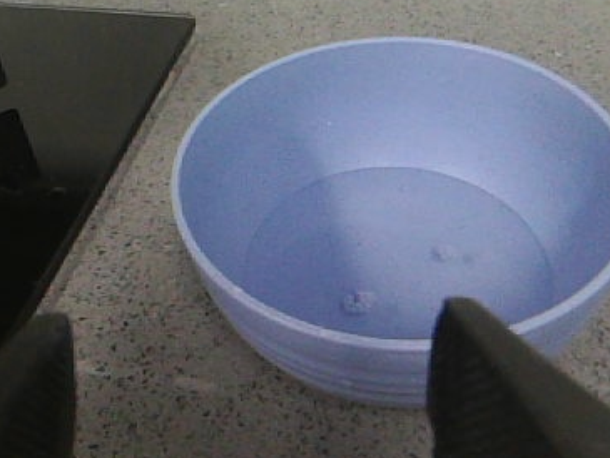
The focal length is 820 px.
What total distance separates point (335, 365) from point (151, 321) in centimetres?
11.1

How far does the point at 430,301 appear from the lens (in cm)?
30.7

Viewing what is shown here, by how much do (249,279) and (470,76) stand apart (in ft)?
0.377

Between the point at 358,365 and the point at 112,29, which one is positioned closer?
the point at 358,365

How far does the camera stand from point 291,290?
1.012 ft

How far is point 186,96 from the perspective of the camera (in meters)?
0.424

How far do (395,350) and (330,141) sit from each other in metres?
0.135

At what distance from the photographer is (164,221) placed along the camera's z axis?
14.05 inches

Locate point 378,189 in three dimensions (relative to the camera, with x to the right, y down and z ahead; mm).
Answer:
(30, -16, 338)

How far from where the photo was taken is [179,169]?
26.8 centimetres

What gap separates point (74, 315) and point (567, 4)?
0.322m

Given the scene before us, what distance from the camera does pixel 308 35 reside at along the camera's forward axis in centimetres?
45.9

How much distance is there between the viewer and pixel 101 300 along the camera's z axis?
327mm

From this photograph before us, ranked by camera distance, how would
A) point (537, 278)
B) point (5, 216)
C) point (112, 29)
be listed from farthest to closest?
1. point (112, 29)
2. point (5, 216)
3. point (537, 278)

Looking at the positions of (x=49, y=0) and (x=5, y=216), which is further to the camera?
(x=49, y=0)

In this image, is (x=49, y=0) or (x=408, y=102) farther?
(x=49, y=0)

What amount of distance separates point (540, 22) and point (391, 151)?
16.7 cm

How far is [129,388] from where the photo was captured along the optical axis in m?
0.298

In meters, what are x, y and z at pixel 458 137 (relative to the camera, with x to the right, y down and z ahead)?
(0.062, -0.037, 0.331)

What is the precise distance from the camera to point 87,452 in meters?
0.282

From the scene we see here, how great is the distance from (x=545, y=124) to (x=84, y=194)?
0.647 ft

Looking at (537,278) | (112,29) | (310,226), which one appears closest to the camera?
(537,278)

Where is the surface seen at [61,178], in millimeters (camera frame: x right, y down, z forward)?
(-112, -23, 371)
